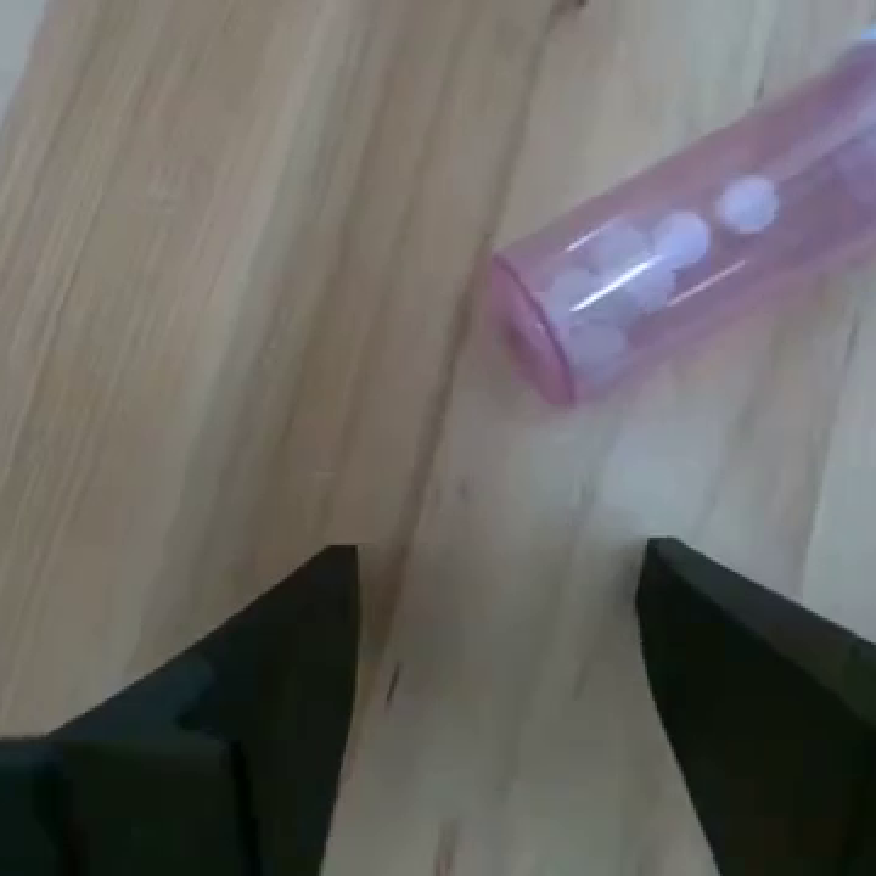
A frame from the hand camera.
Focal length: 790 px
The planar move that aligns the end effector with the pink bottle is 3 centimeters right and 5 centimeters up.
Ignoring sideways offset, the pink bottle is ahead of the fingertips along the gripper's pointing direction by 2 centimeters.
